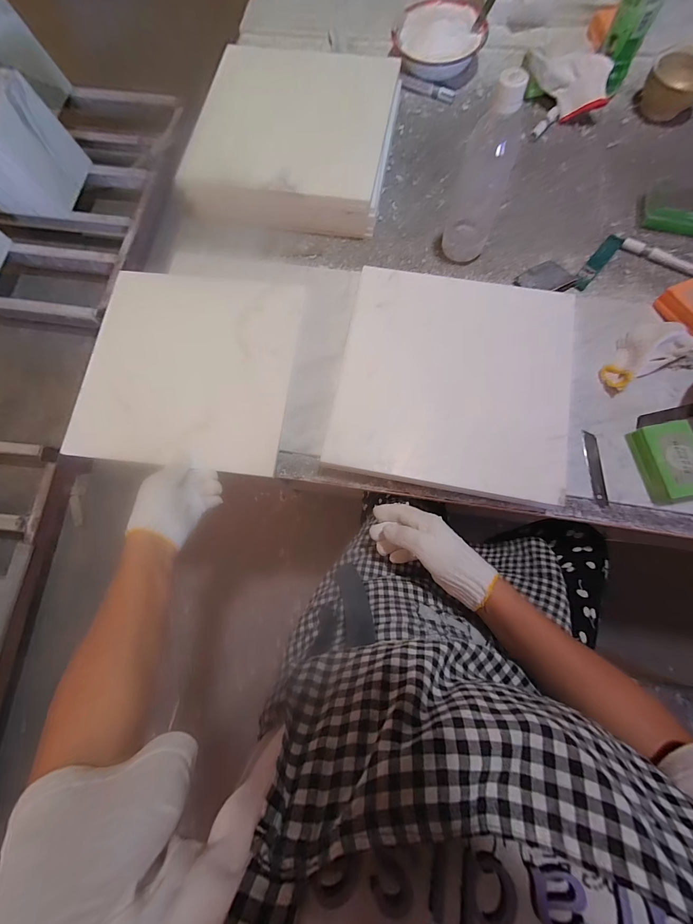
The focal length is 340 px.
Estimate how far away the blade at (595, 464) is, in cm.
45.7
